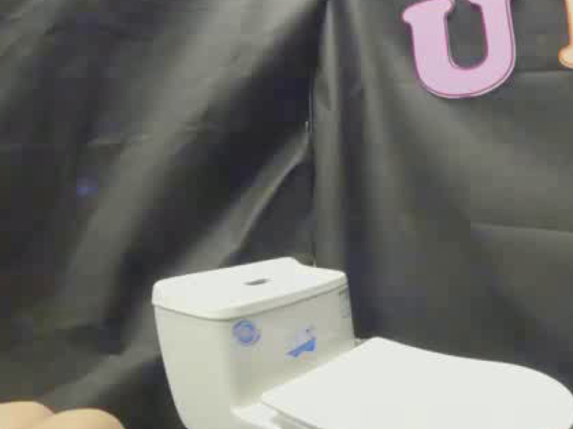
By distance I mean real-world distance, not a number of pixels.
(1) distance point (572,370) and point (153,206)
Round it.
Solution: That's roughly 76 centimeters.
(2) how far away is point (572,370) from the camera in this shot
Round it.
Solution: Maybe 58 centimeters.
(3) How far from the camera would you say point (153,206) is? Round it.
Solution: 69 centimeters from the camera.
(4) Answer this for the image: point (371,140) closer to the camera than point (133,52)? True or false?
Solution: false
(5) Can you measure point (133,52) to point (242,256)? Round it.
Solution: I get 47 centimeters.
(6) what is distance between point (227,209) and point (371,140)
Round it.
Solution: About 32 centimeters apart.
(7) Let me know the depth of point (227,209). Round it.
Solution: Its depth is about 78 centimeters.
